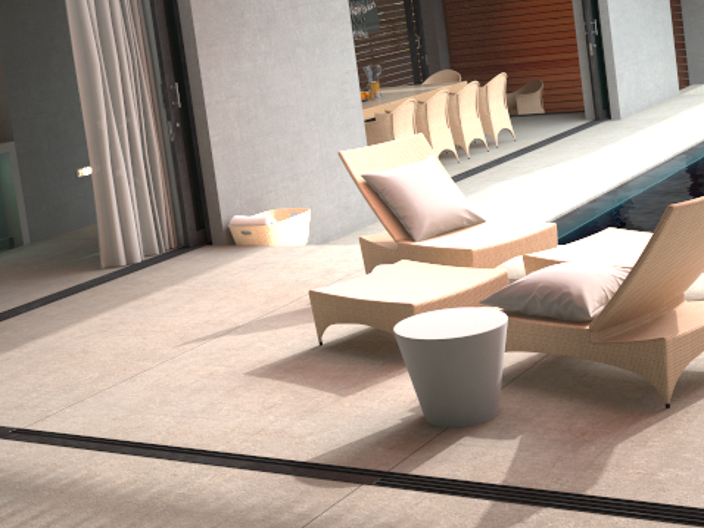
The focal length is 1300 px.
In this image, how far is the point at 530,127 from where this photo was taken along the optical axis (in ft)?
55.7

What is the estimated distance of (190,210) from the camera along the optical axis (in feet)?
32.8

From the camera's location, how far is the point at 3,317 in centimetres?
844

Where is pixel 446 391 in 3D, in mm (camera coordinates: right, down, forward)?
(381, 507, 5354)

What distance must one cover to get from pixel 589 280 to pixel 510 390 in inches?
23.1

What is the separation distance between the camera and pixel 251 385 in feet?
20.8

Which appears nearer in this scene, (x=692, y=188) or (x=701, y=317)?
(x=701, y=317)

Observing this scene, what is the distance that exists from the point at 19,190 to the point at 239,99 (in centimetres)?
228

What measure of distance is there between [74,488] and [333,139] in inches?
254

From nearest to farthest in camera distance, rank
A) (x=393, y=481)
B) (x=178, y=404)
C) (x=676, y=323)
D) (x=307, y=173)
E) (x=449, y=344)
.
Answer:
1. (x=393, y=481)
2. (x=449, y=344)
3. (x=676, y=323)
4. (x=178, y=404)
5. (x=307, y=173)

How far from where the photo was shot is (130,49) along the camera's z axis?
9.66 metres

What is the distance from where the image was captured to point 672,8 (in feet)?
67.3

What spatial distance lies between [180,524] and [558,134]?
466 inches

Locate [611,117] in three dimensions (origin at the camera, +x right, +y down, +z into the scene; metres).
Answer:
(3.35, -1.90, 16.85)

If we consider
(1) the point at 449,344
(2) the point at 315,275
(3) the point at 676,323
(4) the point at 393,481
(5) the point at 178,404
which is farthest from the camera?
(2) the point at 315,275

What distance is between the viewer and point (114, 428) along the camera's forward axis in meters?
5.96

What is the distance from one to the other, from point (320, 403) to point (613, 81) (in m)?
11.7

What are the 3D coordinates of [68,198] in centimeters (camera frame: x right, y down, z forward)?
(-254, -58, 1158)

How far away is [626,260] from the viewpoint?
668 cm

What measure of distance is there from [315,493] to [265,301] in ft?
10.7

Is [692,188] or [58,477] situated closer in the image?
[58,477]

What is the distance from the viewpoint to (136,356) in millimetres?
7148

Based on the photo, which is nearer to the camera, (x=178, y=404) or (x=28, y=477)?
(x=28, y=477)
